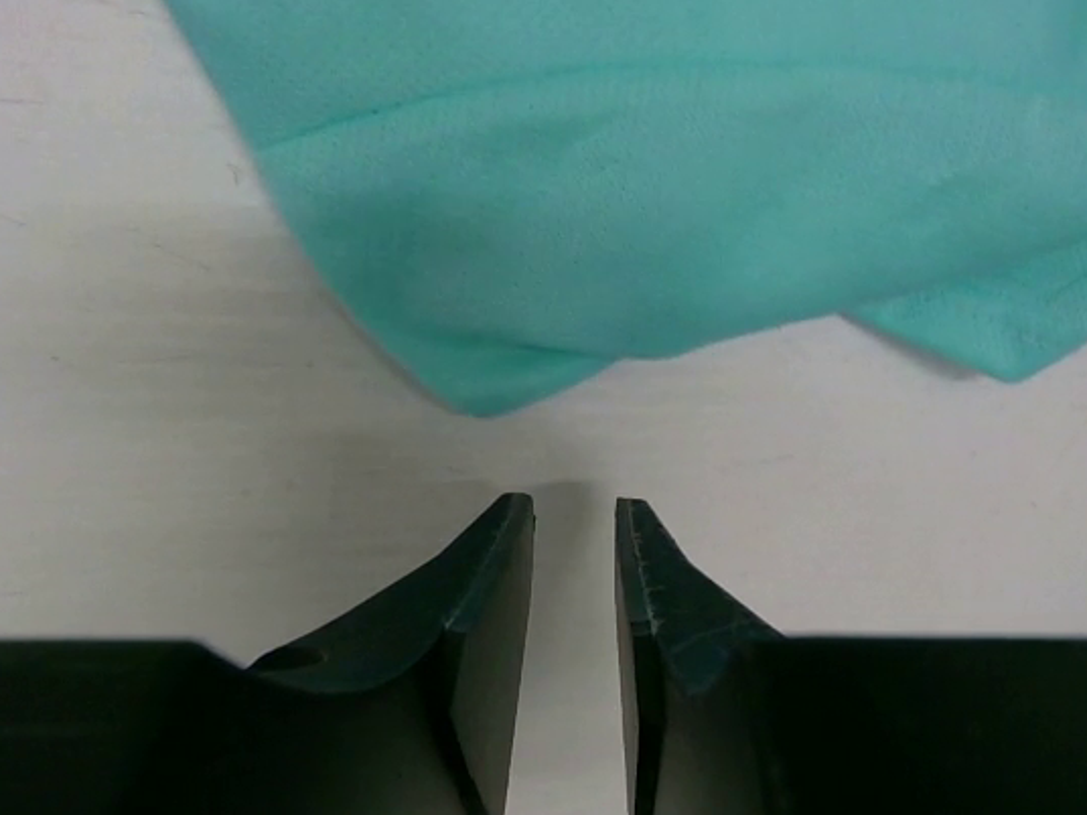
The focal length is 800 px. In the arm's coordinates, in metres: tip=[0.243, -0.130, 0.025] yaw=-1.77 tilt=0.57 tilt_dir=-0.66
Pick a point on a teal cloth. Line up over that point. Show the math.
Teal cloth: pixel (558, 155)
Going straight down, the gripper lands at: (552, 480)
Error right in the picture ≈ 0.001 m
Error up in the picture ≈ 0.064 m
Picture right, in the arm's axes = (cos(yaw), sin(yaw)) = (cos(-1.77), sin(-1.77)) = (-0.198, -0.980)
Picture up, in the arm's axes = (-sin(yaw), cos(yaw)) = (0.980, -0.198)
Move = error right × picture right + error up × picture up = 0.001 × (-0.198, -0.980) + 0.064 × (0.980, -0.198) = (0.063, -0.014) m
Target = tip + move = (0.243, -0.130) + (0.063, -0.014) = (0.306, -0.144) m
Distance to move = √(0.063² + (-0.014)²) = 0.065 m
Lined up before the move (within 0.02 m)? 0.065 ≥ 0.02, so no
